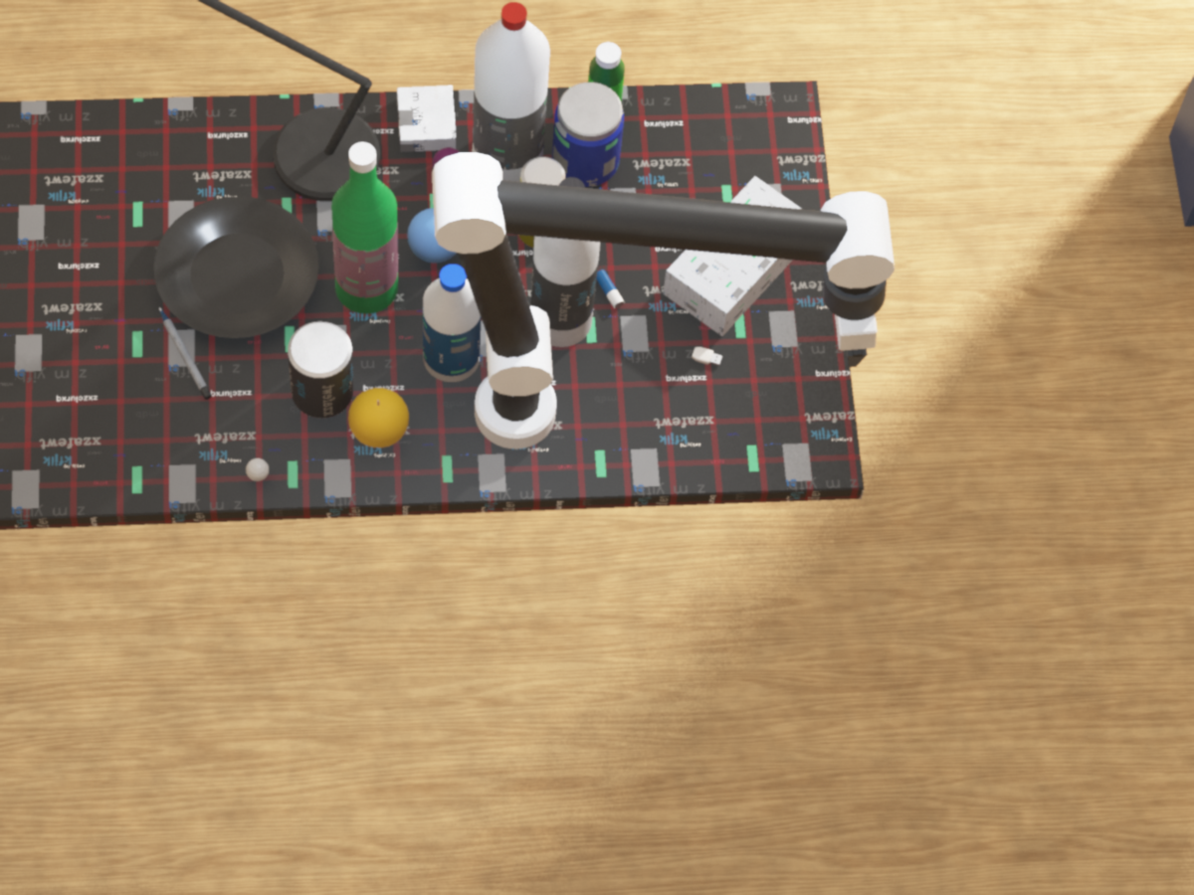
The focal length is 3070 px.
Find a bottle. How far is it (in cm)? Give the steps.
Pixel: (510, 91)
Edge pixels: (474, 89), (547, 93)
Apparent size = sqrt((547 - 474)^2 + (93 - 89)^2) = 73 px
Actual size: about 8.6 cm
Distance = focal length * actual size / apparent size = 3070 * 8.6 / 73 = 361.7 cm
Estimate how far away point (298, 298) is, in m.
3.696
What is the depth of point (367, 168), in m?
3.462
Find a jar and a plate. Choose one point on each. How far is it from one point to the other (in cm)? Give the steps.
Jar: at (588, 133), depth: about 370.4 cm
Plate: at (236, 267), depth: about 372.7 cm
Difference across the image: about 45.7 cm
Depth difference = 372.7 - 370.4 = 2.3 cm
Straight-line distance = sqrt(difference across the image^2 + depth difference^2) = sqrt(45.7^2 + 2.3^2) = 45.8 cm
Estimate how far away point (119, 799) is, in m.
4.315
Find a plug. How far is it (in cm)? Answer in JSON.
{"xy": [706, 356], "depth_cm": 369.9}
